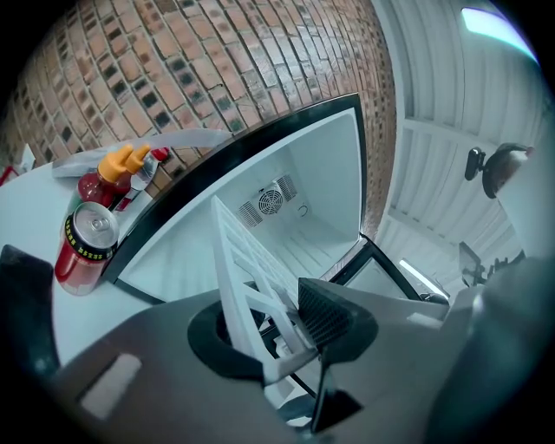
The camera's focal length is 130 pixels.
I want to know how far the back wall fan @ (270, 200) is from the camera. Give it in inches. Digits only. 15.8
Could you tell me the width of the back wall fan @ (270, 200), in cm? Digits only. 8.0
